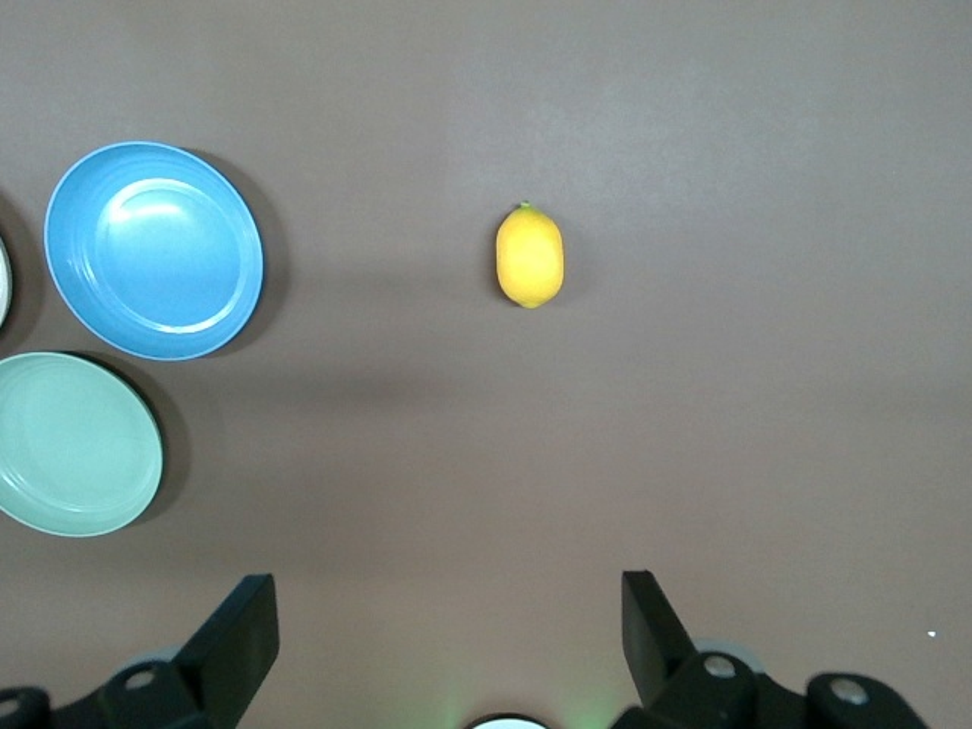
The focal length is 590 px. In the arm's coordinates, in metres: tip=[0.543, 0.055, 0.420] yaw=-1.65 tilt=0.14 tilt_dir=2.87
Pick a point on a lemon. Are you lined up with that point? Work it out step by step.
Lemon: at (527, 239)
Spot straight below the gripper: (485, 320)
Gap right in the image ≈ 0.038 m
Gap up in the image ≈ 0.079 m
Image right, in the arm's axes = (cos(yaw), sin(yaw)) = (cos(-1.65), sin(-1.65)) = (-0.079, -0.997)
Image up, in the arm's axes = (-sin(yaw), cos(yaw)) = (0.997, -0.079)
Move = gap right × image right + gap up × image up = 0.038 × (-0.079, -0.997) + 0.079 × (0.997, -0.079) = (0.076, -0.044) m
Goal = tip + move = (0.543, 0.055) + (0.076, -0.044) = (0.619, 0.011) m
Length of the move = √(0.076² + (-0.044)²) = 0.088 m
Lined up (within 0.02 m)? 0.088 ≥ 0.02, so no
